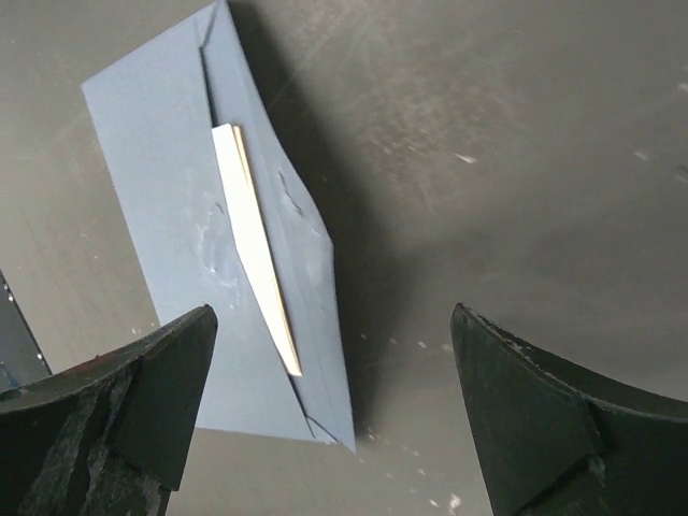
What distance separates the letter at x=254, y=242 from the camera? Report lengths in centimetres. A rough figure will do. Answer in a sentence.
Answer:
The estimated depth of the letter at x=254, y=242 from the camera is 21 cm.
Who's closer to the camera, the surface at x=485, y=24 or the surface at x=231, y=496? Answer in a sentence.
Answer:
Between the surface at x=231, y=496 and the surface at x=485, y=24, the nearer to the camera turns out to be the surface at x=485, y=24.
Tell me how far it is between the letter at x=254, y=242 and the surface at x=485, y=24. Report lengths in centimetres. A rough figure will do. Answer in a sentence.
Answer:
A string stretched from the letter at x=254, y=242 to the surface at x=485, y=24 would measure 14 cm.
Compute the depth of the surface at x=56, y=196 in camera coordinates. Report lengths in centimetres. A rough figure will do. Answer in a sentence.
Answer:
Seen from the camera, the surface at x=56, y=196 lies at a depth of 28 cm.
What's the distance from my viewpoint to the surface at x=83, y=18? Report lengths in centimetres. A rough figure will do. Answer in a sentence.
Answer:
The estimated depth of the surface at x=83, y=18 from the camera is 22 cm.
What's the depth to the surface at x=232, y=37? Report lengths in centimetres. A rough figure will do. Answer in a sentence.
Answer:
The surface at x=232, y=37 appears at a camera distance of 19 cm.
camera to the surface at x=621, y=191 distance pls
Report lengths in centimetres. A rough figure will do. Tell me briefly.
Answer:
The surface at x=621, y=191 is at a depth of 14 cm.
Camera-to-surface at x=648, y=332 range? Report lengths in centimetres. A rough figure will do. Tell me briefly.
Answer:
The scene depth at the surface at x=648, y=332 is 14 cm.
